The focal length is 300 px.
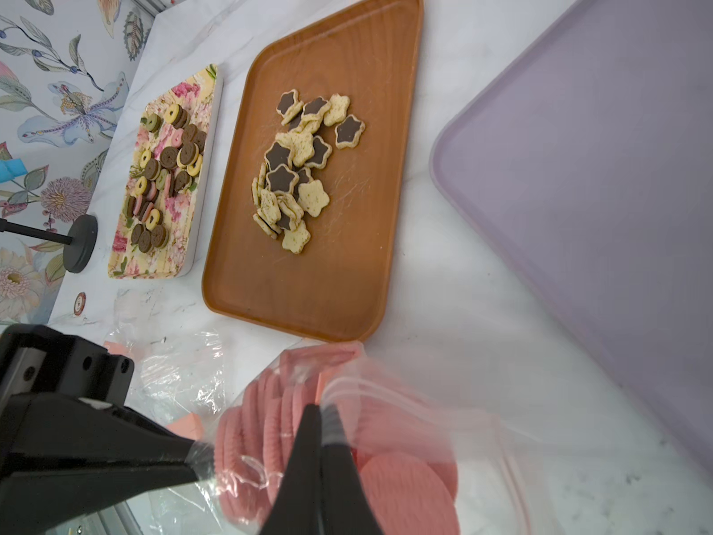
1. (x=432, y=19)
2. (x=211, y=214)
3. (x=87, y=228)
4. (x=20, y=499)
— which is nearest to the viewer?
(x=20, y=499)

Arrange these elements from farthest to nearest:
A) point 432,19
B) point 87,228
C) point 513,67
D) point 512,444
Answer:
point 87,228 > point 432,19 > point 513,67 > point 512,444

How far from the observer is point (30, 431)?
0.333 ft

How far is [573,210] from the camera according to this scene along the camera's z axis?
0.634ft

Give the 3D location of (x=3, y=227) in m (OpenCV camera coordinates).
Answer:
(-0.601, -0.062, 0.434)

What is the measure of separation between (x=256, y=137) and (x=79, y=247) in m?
0.46

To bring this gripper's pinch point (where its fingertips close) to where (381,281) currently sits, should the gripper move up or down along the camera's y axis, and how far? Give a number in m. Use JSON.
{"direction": "up", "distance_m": 0.038}

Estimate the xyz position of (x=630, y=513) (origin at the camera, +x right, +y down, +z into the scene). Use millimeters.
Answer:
(128, 108, 164)

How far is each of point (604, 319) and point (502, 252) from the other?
0.06m

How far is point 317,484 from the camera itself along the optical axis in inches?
2.62

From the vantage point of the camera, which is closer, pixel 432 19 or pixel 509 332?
pixel 509 332

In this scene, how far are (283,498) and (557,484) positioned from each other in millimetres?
177

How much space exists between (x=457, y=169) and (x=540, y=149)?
0.05 metres

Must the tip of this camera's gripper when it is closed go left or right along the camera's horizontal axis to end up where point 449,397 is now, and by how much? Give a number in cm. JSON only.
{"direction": "right", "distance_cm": 7.0}

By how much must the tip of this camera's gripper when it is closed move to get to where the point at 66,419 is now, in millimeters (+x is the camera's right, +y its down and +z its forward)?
(-104, 9, 11)

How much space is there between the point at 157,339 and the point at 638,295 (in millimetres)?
451

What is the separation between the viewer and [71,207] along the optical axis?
1.910 feet

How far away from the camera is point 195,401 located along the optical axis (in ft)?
1.01

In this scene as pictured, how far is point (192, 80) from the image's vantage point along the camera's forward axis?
424 millimetres

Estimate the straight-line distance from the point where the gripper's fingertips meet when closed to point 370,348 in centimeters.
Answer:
14.0

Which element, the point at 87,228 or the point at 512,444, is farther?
the point at 87,228

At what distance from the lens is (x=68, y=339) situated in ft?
0.43

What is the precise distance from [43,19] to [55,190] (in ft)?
0.98

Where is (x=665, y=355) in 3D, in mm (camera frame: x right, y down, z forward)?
(147, 39, 166)

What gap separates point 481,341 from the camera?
0.668ft

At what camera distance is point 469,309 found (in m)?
0.21

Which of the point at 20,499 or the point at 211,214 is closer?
the point at 20,499
